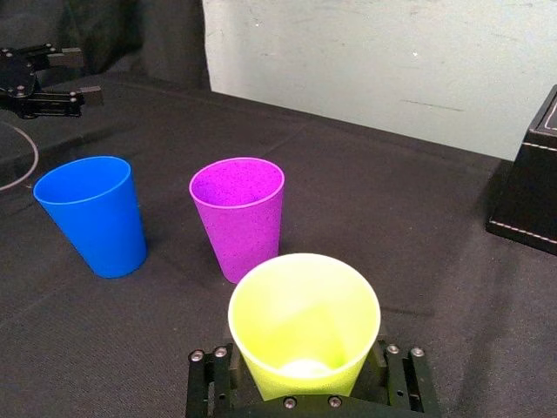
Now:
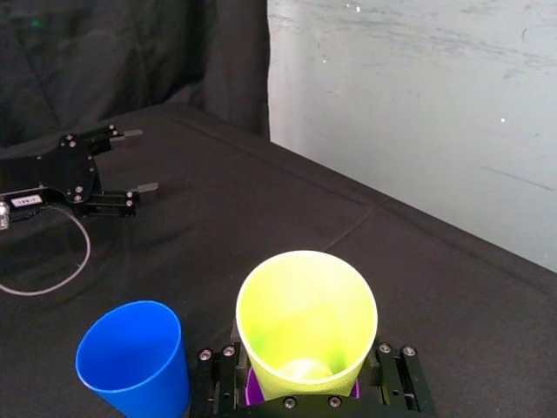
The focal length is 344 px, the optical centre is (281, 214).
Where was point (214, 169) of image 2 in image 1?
[158, 112]
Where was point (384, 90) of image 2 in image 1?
[313, 43]
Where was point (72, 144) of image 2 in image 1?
[9, 54]
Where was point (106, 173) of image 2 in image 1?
[48, 124]
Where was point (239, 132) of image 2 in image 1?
[181, 87]
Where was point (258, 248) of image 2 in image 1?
[204, 158]
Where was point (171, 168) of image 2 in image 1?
[116, 115]
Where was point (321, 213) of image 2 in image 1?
[260, 131]
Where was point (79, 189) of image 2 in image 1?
[21, 87]
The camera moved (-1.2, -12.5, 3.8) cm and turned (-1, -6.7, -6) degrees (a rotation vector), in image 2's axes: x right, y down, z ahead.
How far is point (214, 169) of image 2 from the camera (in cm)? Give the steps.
Match in image 1: (158, 112)
Lens distortion: small
Without the rotation = (158, 112) rotated by (1, 6.7, 6) degrees = (212, 99)
Disparity in y = 99 - 169 = -70 px
Pixels from centre = 99 - 214 = -115 px
Depth = (focal length · move down - pixels from centre · move ahead) / disparity = (344 · (-12.5) - (-115) · 3.8) / (-70) = (-4300 - (-437)) / (-70) = -3863 / (-70) = 55.2 cm
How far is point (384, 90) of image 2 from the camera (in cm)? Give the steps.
Match in image 1: (313, 43)
Lens distortion: small
Without the rotation = (313, 43) rotated by (1, 6.7, 6) degrees = (373, 38)
Disparity in y = 38 - 90 = -52 px
Pixels from centre = 38 - 214 = -176 px
Depth = (focal length · move down - pixels from centre · move ahead) / disparity = (344 · (-12.5) - (-176) · 3.8) / (-52) = (-4300 - (-668.8)) / (-52) = -3631.2 / (-52) = 69.8 cm
